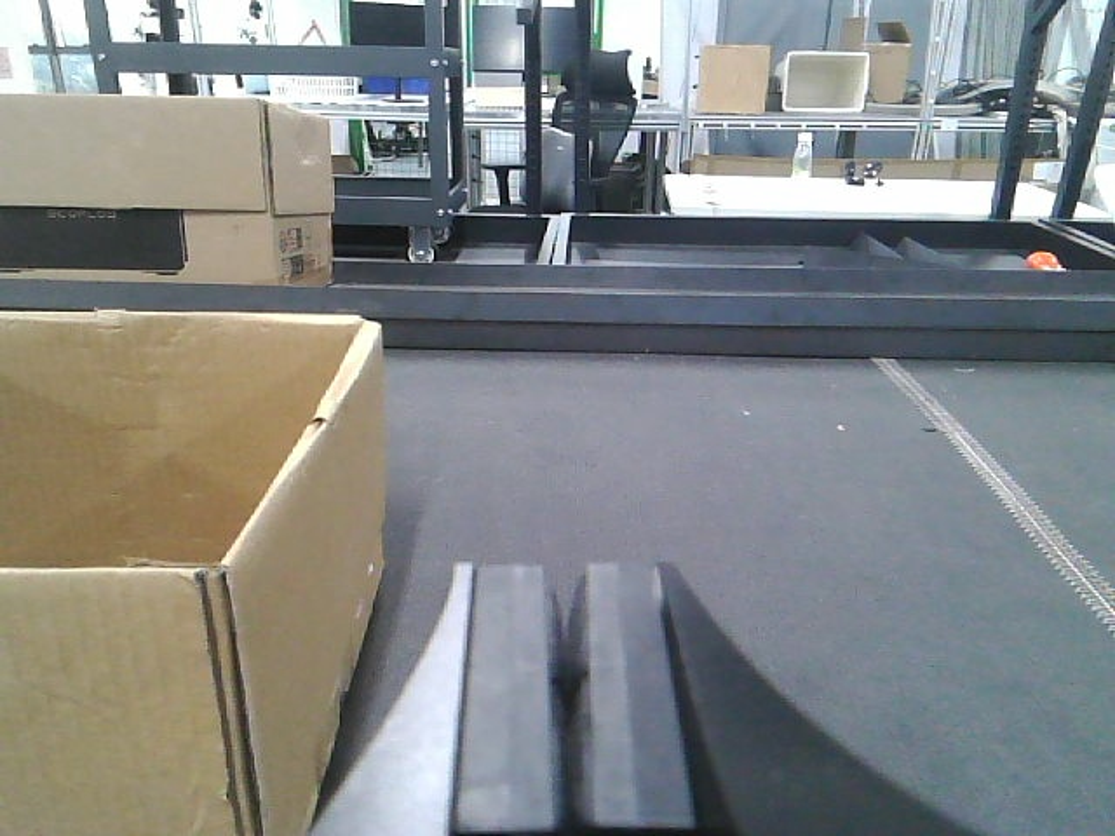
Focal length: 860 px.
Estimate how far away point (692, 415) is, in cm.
87.5
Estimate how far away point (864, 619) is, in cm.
58.4
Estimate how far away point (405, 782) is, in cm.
7.3
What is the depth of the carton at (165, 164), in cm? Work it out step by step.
Real span ≈ 21.3 cm
Edges: (163, 280), (167, 99)
Span in pixels = √((167 - 163)² + (280 - 99)²) = 181 px
Distance = focal length · real span / span in pixels = 860 · 21.3 / 181 = 101.2 cm
